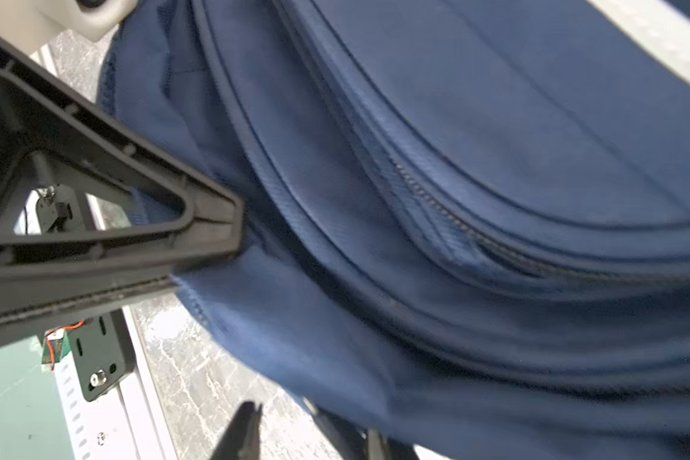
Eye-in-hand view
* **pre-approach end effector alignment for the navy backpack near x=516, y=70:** right 1.8 inches; up 2.8 inches
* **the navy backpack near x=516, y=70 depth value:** 3.5 inches
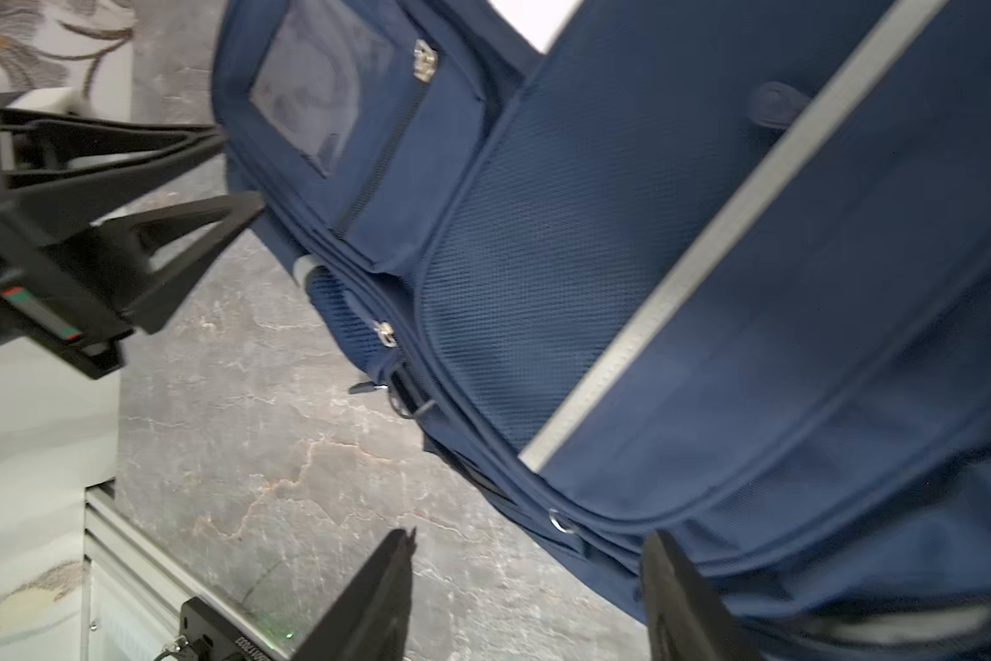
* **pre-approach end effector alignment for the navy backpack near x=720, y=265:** right 2.7 inches; up 1.4 inches
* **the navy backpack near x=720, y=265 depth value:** 5.7 inches
